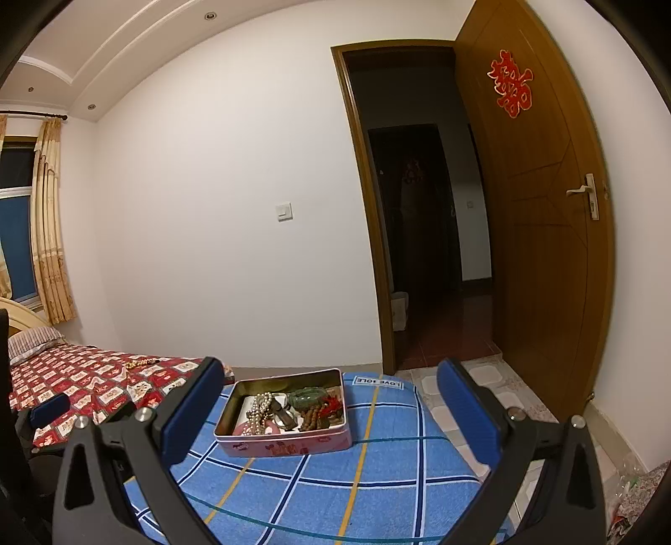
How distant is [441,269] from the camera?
9.212 ft

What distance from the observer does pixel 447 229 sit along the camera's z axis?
2700 mm

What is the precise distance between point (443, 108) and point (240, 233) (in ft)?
9.321

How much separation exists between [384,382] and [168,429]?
0.434 m

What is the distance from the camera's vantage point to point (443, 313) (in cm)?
232.2

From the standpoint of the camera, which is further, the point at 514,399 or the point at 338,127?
the point at 338,127

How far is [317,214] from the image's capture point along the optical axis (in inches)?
52.93

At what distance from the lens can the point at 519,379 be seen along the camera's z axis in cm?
106.8

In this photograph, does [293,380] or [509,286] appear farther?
[509,286]

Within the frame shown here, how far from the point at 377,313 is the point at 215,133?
1.499m

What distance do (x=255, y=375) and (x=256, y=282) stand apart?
637 mm

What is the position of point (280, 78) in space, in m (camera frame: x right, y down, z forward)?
(-0.291, -1.287, 1.184)

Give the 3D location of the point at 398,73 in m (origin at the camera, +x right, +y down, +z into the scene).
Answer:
(0.891, -2.684, 2.321)

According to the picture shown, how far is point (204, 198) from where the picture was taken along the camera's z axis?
4.628ft

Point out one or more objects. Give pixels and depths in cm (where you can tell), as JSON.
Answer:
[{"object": "red patterned cover", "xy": [84, 377]}, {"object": "blue checked cloth", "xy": [336, 495], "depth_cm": 22.7}, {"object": "pink tin box", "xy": [289, 445], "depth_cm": 29.7}, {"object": "open wooden door", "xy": [545, 234], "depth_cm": 79.8}, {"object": "dark doorway", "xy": [420, 218], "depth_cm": 272.3}, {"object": "pearl necklace", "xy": [258, 409]}]

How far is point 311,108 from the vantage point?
3.978 feet

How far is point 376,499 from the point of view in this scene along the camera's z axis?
8.24 inches

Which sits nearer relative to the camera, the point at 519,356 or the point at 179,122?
the point at 519,356
